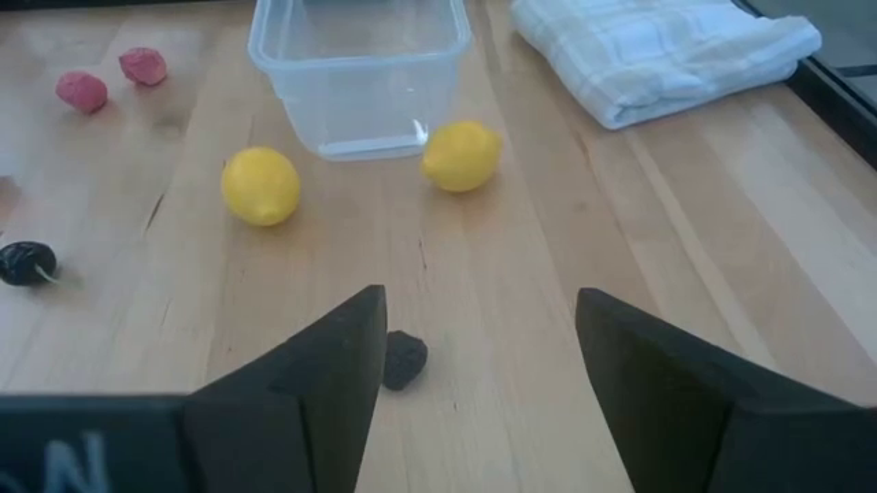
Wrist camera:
Would turning the camera right swing it away from or toward the lemon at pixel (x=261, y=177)?
A: toward B: away from
B
Moving the lemon the greatest distance sideways to touch a side border, which border, left or right, would it touch?
A: left B: right
B
Which image half, left or right, should the arm drop a lid in so it shares a side with the white checked cloth at pixel (x=650, y=56)?
A: left B: right
B
The white checked cloth at pixel (x=650, y=56) would fall on which page of a book spread, right or left, if the image is printed mirrored?
A: right B: left
B
